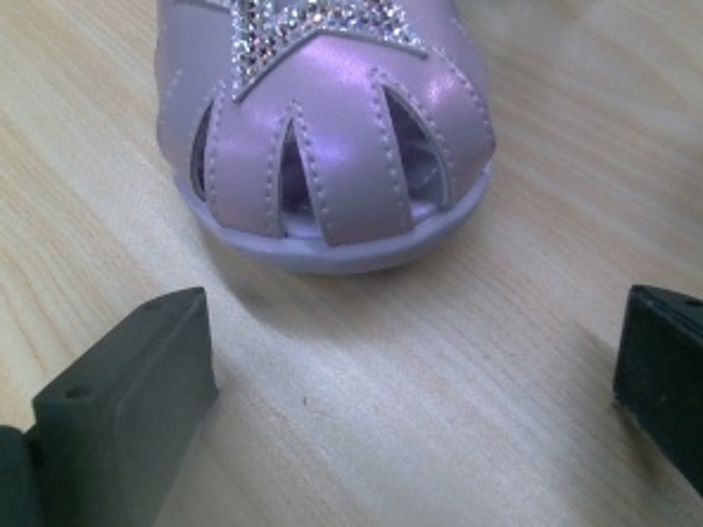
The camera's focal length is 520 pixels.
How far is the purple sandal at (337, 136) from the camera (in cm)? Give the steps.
Real size ~ 5.9 cm
Endpoints: (160, 136), (492, 136)
Apparent size = 492 - 160 = 332 px
Depth = focal length * real size / apparent size = 520 * 5.9 / 332 = 9.2 cm
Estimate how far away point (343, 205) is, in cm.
8.9
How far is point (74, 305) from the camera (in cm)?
11.3
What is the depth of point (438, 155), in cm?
9.1
